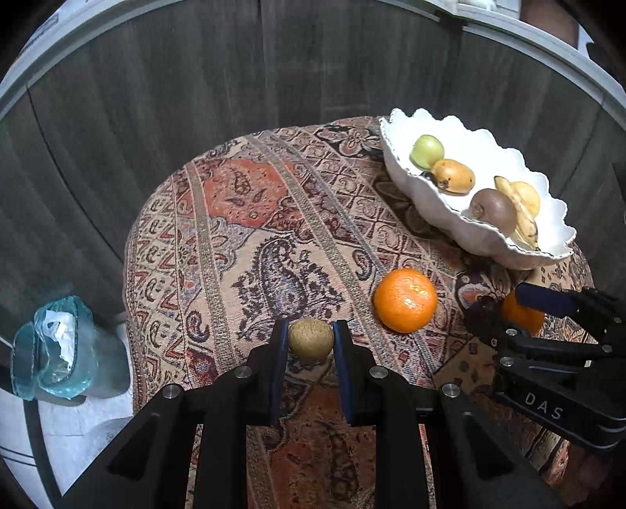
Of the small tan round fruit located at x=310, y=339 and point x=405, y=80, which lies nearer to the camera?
The small tan round fruit located at x=310, y=339.
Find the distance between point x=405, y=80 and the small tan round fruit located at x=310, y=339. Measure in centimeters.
~56.6 centimeters
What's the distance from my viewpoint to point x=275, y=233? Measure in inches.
The camera is 8.4 inches from point x=275, y=233.
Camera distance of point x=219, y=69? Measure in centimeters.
It's about 25.9 centimeters away.
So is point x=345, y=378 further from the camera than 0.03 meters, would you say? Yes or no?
Yes.
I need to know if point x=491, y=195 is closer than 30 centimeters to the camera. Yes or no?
Yes.
